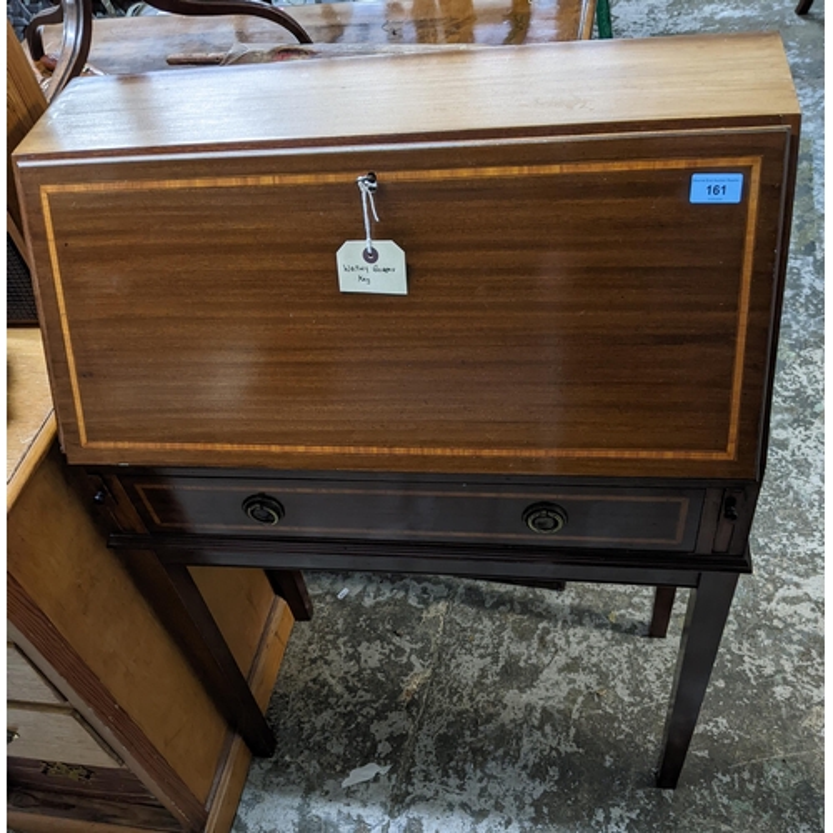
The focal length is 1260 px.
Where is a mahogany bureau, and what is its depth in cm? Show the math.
Position in the image: (437, 362)
Endpoints: (44, 315), (777, 322)
Apparent span = sqrt((777 - 44)**2 + (322 - 315)**2) = 733 px
Real span ~ 74.1 cm
Distance = focal length * real span / apparent span = 1260 * 74.1 / 733 = 127.4 cm
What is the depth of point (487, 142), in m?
1.18
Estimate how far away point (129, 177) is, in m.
1.25
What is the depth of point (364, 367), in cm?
129.5
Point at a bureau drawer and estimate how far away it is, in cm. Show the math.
Position in the image: (423, 512)
Endpoints: (134, 502), (698, 522)
Apparent span = sqrt((698 - 134)**2 + (522 - 502)**2) = 564 px
Real span ~ 62.5 cm
Distance = focal length * real span / apparent span = 1260 * 62.5 / 564 = 139.6 cm
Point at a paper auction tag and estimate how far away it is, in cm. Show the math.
Position in the image: (372, 267)
Endpoints: (335, 259), (407, 275)
Apparent span = sqrt((407 - 335)**2 + (275 - 259)**2) = 74 px
Real span ~ 7.2 cm
Distance = focal length * real span / apparent span = 1260 * 7.2 / 74 = 122.6 cm
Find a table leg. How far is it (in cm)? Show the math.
Position in the image: (693, 668)
Endpoints: (663, 787), (718, 573)
Apparent span = sqrt((718 - 663)**2 + (787 - 573)**2) = 221 px
Real span ~ 26.7 cm
Distance = focal length * real span / apparent span = 1260 * 26.7 / 221 = 152.2 cm
